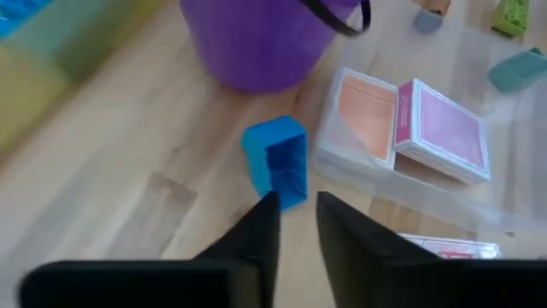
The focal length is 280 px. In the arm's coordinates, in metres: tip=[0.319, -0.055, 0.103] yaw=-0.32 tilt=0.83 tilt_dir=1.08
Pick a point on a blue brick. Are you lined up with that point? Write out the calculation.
Blue brick: pixel (274, 140)
Where the gripper would land if lowered straight down: (263, 248)
Gap right in the picture ~ -0.003 m
Gap up in the picture ~ 0.054 m
Picture right, in the arm's axes = (cos(yaw), sin(yaw)) = (cos(-0.32), sin(-0.32)) = (0.949, -0.315)
Picture up, in the arm's axes = (-sin(yaw), cos(yaw)) = (0.315, 0.949)
Move = gap right * picture right + gap up * picture up = -0.003 * (0.949, -0.315) + 0.054 * (0.315, 0.949) = (0.014, 0.052) m
Target = tip + move = (0.319, -0.055) + (0.014, 0.052) = (0.333, -0.003) m
Length of the move = sqrt(0.014**2 + 0.052**2) = 0.054 m
Lined up (within 0.02 m)? 0.054 >= 0.02, so no
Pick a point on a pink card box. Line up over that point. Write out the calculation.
Pink card box: pixel (439, 131)
Where the gripper would land if lowered straight down: (263, 248)
Gap right in the picture ~ 0.144 m
Gap up in the picture ~ 0.092 m
Picture right, in the arm's axes = (cos(yaw), sin(yaw)) = (cos(-0.32), sin(-0.32)) = (0.949, -0.315)
Picture up, in the arm's axes = (-sin(yaw), cos(yaw)) = (0.315, 0.949)
Move = gap right * picture right + gap up * picture up = 0.144 * (0.949, -0.315) + 0.092 * (0.315, 0.949) = (0.166, 0.042) m
Target = tip + move = (0.319, -0.055) + (0.166, 0.042) = (0.485, -0.013) m
Length of the move = sqrt(0.166**2 + 0.042**2) = 0.171 m
Lined up already (within 0.02 m)? 0.171 >= 0.02, so no
